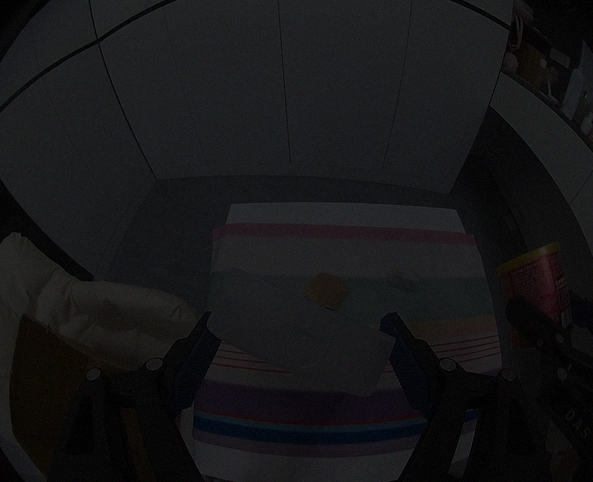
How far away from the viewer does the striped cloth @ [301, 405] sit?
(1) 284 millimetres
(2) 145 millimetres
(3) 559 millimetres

(1) 284 millimetres

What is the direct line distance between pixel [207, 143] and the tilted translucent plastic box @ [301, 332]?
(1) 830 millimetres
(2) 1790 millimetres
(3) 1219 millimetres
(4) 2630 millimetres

(3) 1219 millimetres

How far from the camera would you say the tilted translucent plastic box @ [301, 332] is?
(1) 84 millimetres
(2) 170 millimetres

(1) 84 millimetres

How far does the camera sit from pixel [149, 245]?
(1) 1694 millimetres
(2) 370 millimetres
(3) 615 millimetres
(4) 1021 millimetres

(4) 1021 millimetres

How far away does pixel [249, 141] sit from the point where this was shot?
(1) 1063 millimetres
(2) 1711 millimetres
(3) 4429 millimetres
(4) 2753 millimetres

(1) 1063 millimetres

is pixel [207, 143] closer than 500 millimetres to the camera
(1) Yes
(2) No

(2) No

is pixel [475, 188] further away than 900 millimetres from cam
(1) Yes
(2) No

(1) Yes

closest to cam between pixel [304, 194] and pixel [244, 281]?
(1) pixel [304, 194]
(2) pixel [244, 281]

(2) pixel [244, 281]

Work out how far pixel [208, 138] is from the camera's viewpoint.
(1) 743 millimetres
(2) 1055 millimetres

(2) 1055 millimetres

